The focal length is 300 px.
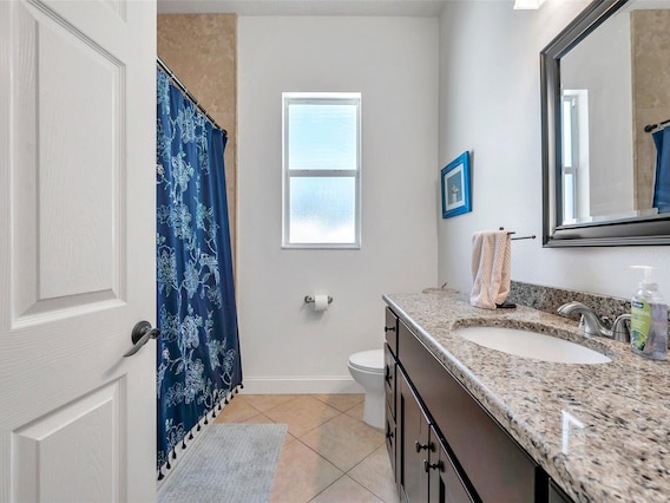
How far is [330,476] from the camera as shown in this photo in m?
1.41

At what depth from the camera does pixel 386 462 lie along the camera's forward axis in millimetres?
1499

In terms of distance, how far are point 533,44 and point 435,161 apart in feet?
3.52

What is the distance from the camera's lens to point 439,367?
738mm

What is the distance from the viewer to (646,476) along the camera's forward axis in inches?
11.3

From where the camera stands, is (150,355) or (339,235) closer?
(150,355)

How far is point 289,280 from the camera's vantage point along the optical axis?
2.26 metres

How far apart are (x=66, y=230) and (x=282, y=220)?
5.54ft

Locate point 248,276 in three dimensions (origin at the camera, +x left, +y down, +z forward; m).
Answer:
(0.65, 0.19, 2.25)

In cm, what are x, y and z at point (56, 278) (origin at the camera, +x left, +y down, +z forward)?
(53, 5, 57)

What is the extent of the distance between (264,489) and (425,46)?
2924 mm

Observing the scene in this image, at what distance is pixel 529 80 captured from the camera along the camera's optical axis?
1.22 meters

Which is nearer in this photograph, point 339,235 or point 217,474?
point 217,474

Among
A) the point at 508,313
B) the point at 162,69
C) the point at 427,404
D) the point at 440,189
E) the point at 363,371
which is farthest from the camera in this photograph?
the point at 440,189

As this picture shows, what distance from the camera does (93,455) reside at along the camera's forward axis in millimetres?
643

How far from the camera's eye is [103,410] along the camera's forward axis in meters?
0.67

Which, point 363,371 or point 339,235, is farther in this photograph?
point 339,235

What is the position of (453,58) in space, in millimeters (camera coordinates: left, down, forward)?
(-790, -1284, 1960)

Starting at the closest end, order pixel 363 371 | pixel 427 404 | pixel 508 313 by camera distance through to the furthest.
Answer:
pixel 427 404 < pixel 508 313 < pixel 363 371

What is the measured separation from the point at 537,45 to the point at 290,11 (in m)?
1.76

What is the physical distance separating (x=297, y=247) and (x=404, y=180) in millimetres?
958

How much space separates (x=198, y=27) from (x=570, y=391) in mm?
2894

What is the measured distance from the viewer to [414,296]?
1427 mm
